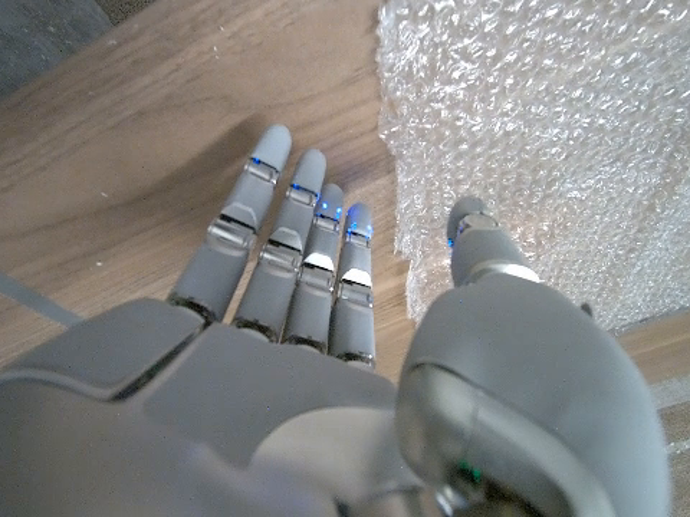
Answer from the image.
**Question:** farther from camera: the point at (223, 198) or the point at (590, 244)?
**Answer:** the point at (590, 244)

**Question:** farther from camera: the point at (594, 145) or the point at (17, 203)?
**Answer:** the point at (594, 145)

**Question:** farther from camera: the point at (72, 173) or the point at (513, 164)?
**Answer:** the point at (513, 164)

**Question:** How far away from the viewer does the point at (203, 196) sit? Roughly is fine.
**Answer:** 19 centimetres

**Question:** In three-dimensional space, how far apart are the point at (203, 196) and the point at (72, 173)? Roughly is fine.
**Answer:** 6 centimetres

